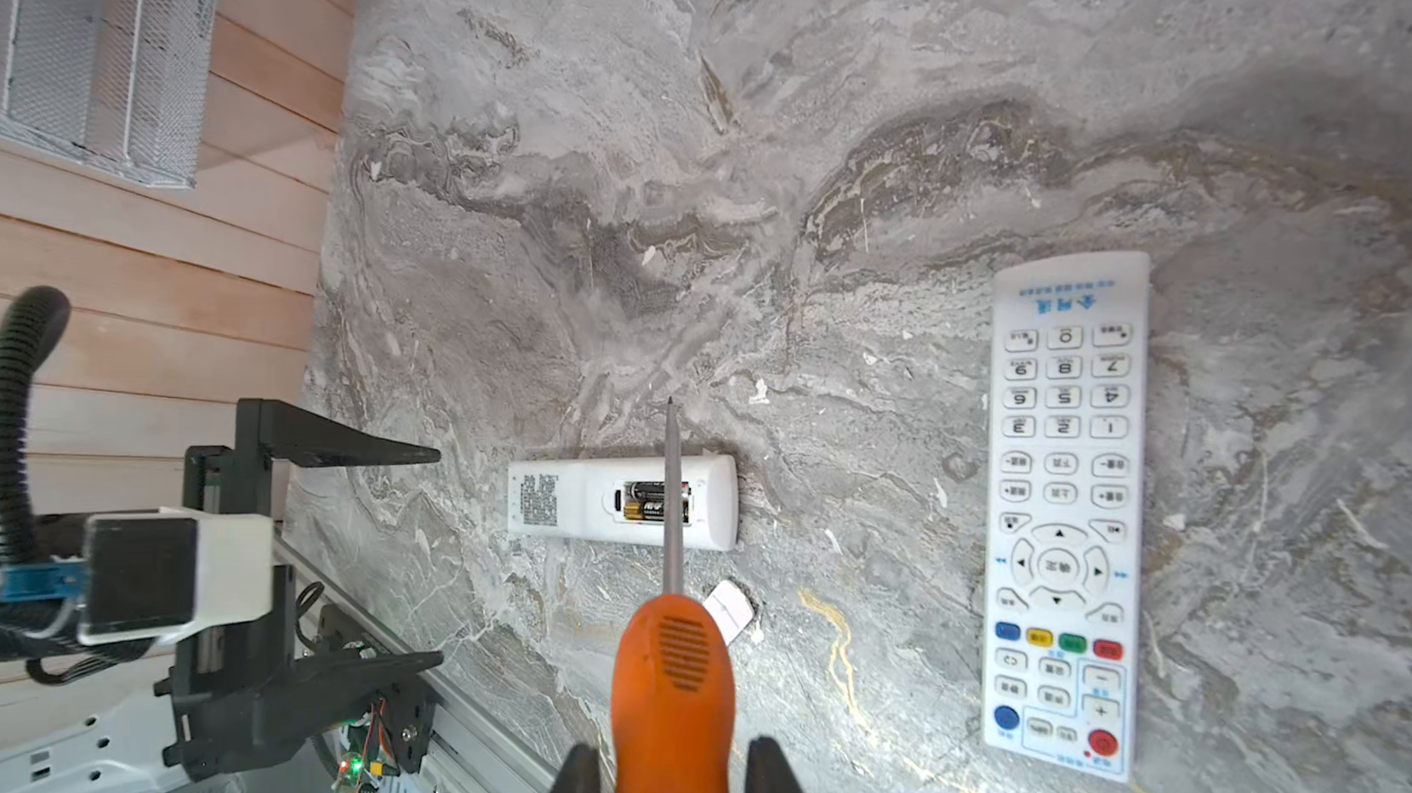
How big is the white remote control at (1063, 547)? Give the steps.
Actual span ≈ 18.1 cm
Endpoints: (1057, 762), (1072, 255)
Span in the image = √((1072 - 1057)² + (762 - 255)²) = 507 px
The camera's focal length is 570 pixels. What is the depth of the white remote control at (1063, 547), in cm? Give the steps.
Depth = focal length · actual span / span in the image = 570 · 18.1 / 507 = 20.3 cm
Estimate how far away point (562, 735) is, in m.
0.391
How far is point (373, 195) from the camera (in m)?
0.578
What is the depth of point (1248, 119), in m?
0.206
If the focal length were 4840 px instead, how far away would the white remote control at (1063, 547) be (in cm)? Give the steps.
Depth = focal length · actual span / span in the image = 4840 · 18.1 / 507 = 172.8 cm
